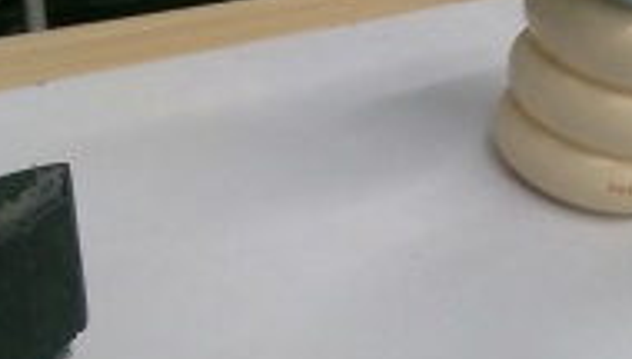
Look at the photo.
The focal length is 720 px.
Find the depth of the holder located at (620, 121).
29.8 centimeters
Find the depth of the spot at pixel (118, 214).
30.4 centimeters
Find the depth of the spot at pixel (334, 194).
32.9 centimeters
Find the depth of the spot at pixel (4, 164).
32.2 centimeters
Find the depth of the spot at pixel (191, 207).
31.2 centimeters
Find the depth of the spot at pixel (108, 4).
189.4 centimeters
